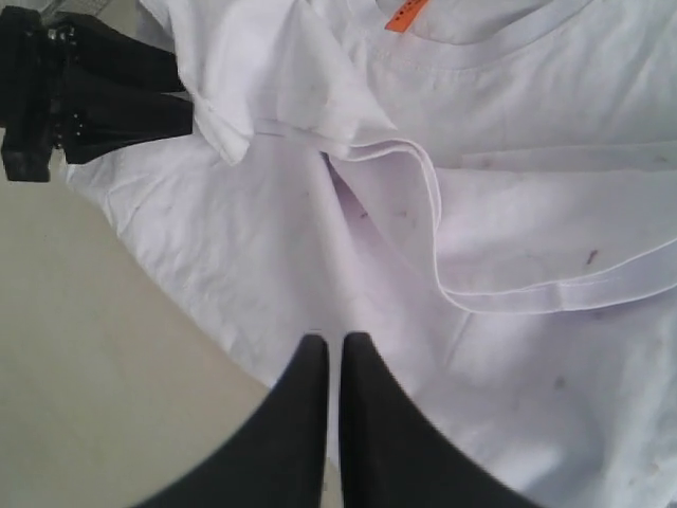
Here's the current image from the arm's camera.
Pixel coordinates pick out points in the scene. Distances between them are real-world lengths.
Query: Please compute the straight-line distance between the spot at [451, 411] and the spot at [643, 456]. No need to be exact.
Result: 3 in.
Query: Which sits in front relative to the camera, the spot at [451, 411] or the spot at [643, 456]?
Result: The spot at [643, 456].
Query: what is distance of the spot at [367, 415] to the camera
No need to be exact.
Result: 3 in.
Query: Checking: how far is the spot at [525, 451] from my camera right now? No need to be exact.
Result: 9 in.
